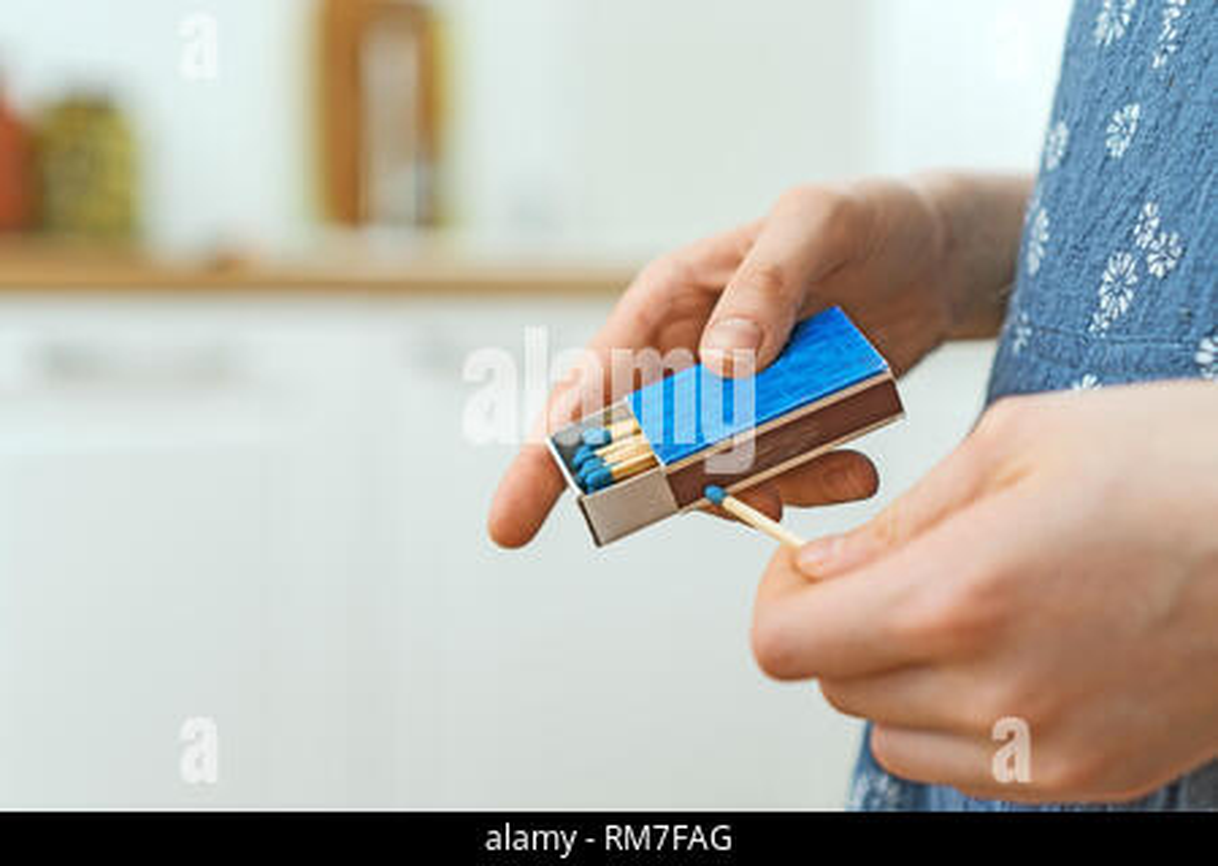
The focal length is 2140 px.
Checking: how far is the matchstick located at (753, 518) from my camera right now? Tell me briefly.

42.1 cm, roughly.

